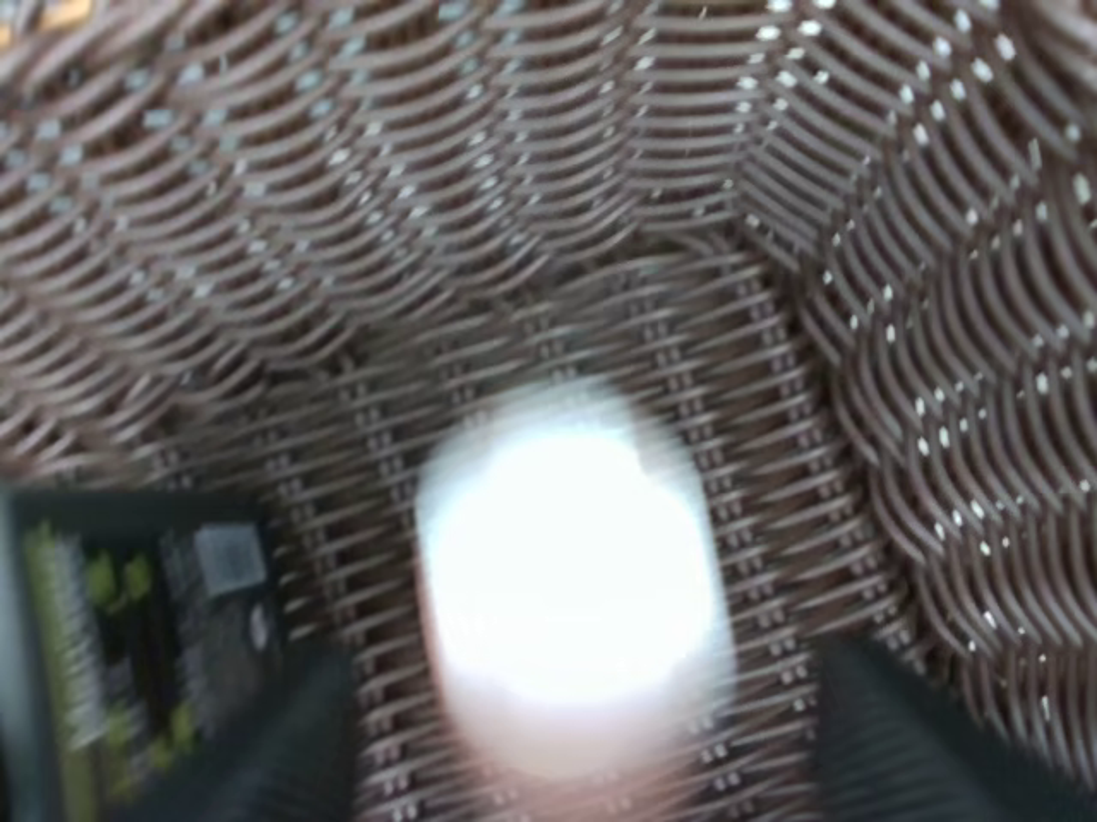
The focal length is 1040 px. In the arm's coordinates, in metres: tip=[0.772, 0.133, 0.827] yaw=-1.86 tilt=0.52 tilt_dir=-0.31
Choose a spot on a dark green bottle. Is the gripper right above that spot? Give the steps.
Dark green bottle: pixel (148, 643)
Spot straight below the gripper: (568, 614)
Offset right in the picture ≈ -0.059 m
Offset up in the picture ≈ 0.002 m
Picture right, in the arm's axes = (cos(yaw), sin(yaw)) = (cos(-1.86), sin(-1.86)) = (-0.285, -0.958)
Picture up, in the arm's axes = (-sin(yaw), cos(yaw)) = (0.958, -0.285)
Move = offset right × picture right + offset up × picture up = -0.059 × (-0.285, -0.958) + 0.002 × (0.958, -0.285) = (0.019, 0.056) m
New position = tip + move = (0.772, 0.133) + (0.019, 0.056) = (0.791, 0.189) m
Length of the move = √(0.019² + 0.056²) = 0.059 m
Lined up (within 0.02 m)? 0.059 ≥ 0.02, so no
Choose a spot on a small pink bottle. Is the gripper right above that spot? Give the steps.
Small pink bottle: pixel (573, 589)
Spot straight below the gripper: (568, 614)
Offset right in the picture ≈ 0.000 m
Offset up in the picture ≈ 0.005 m
Picture right, in the arm's axes = (cos(yaw), sin(yaw)) = (cos(-1.86), sin(-1.86)) = (-0.285, -0.958)
Picture up, in the arm's axes = (-sin(yaw), cos(yaw)) = (0.958, -0.285)
Move = offset right × picture right + offset up × picture up = 0.000 × (-0.285, -0.958) + 0.005 × (0.958, -0.285) = (0.005, -0.001) m
New position = tip + move = (0.772, 0.133) + (0.005, -0.001) = (0.777, 0.132) m
Length of the move = √(0.005² + (-0.001)²) = 0.005 m
Lined up (within 0.02 m)? 0.005 < 0.02, so yes
